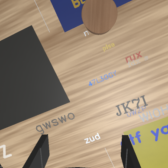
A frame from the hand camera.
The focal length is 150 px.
Say the depth of the cylinder at (99, 13). Roughly is fine. 15cm
Report the depth value at point (136, 88). Roughly is fine. 19cm
Give me the depth of point (73, 23). Roughly is fine. 18cm
depth of point (31, 27)
Roughly is fine. 19cm
distance from camera to point (36, 6)? Roughly is fine. 18cm
